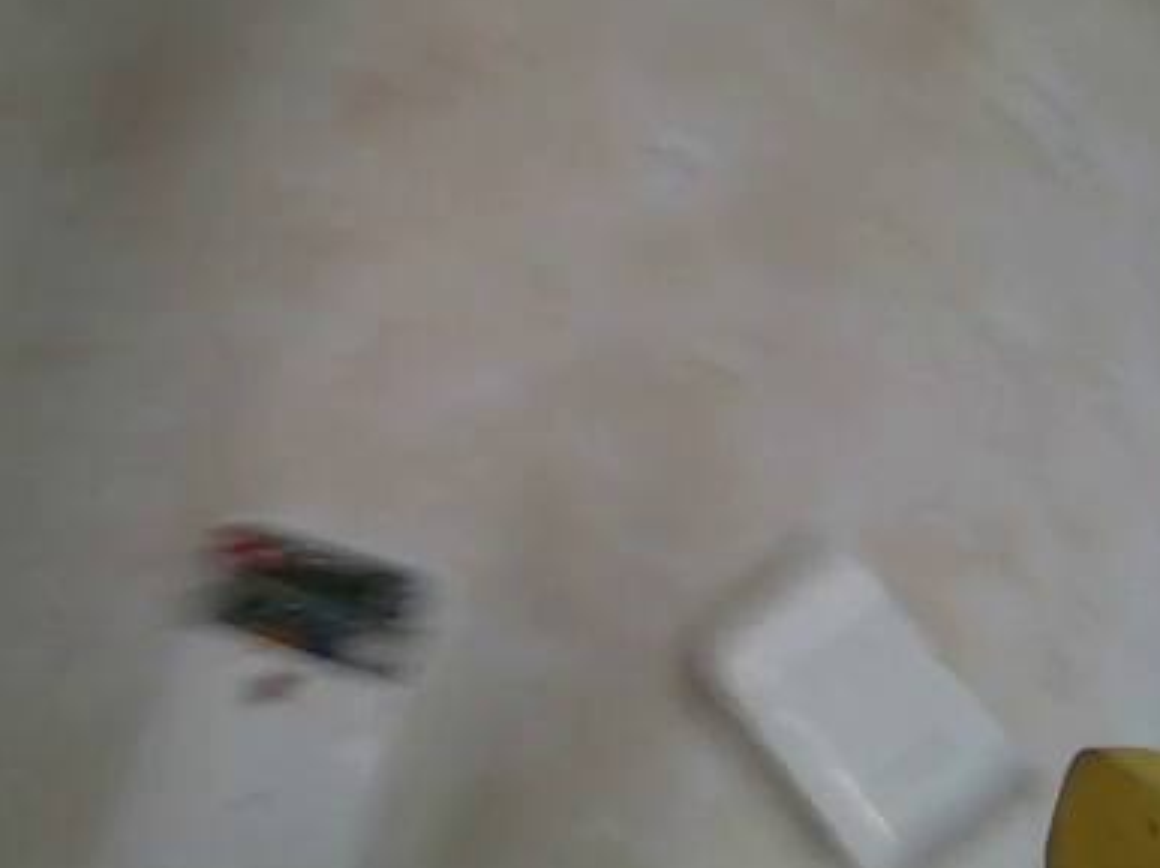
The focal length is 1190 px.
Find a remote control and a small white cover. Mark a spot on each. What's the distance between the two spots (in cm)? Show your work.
Remote control: at (238, 827), depth ≈ 21.9 cm
Small white cover: at (857, 710), depth ≈ 21.8 cm
Gap in the image plane ≈ 11.7 cm
Depth gap = 21.9 − 21.8 = 0.1 cm
Straight-line distance = √(gap in the image plane² + depth gap²) = √(11.7² + 0.1²) = 11.7 cm
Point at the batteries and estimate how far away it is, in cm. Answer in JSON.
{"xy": [317, 596], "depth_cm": 23.4}
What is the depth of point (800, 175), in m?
0.26
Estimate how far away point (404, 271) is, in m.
0.27
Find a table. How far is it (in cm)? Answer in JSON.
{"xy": [776, 91], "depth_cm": 26.4}
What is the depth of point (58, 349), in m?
0.28
